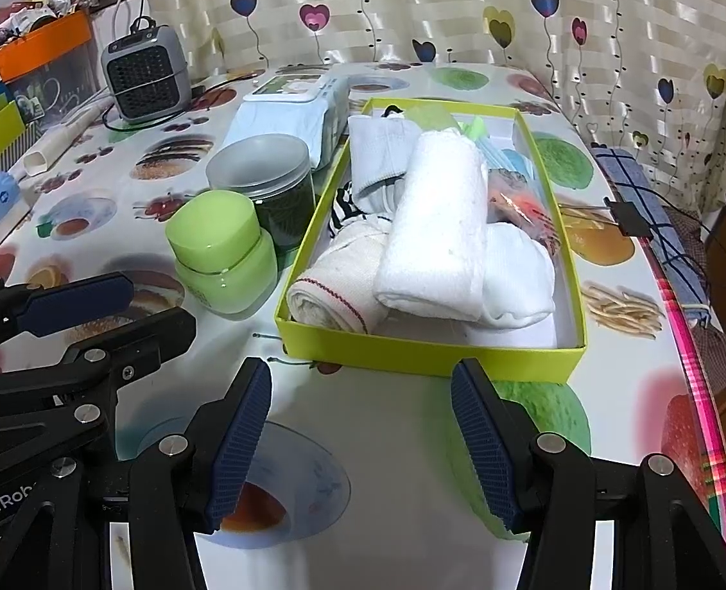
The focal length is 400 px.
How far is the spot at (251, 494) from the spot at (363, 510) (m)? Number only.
0.051
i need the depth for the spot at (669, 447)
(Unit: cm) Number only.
15.0
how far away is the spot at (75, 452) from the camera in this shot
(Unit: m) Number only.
0.068
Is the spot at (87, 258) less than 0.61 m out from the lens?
Yes.
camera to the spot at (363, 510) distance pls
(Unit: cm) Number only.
15.5
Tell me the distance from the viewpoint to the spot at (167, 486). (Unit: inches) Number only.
2.5
